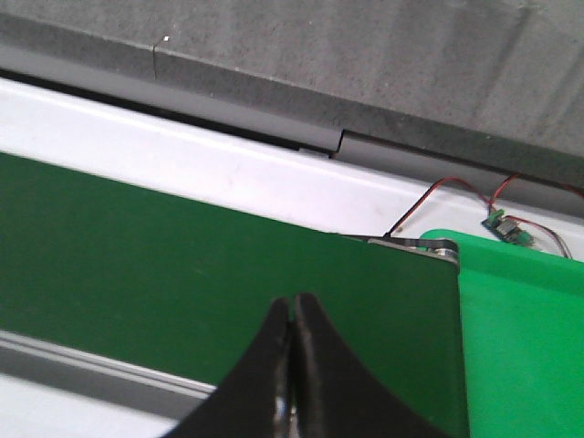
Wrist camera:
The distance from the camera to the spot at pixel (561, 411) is 0.36 m.
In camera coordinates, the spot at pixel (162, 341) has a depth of 0.29 m.
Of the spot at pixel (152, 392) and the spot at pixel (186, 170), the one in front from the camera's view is the spot at pixel (152, 392).
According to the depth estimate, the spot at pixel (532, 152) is 0.48 m from the camera.
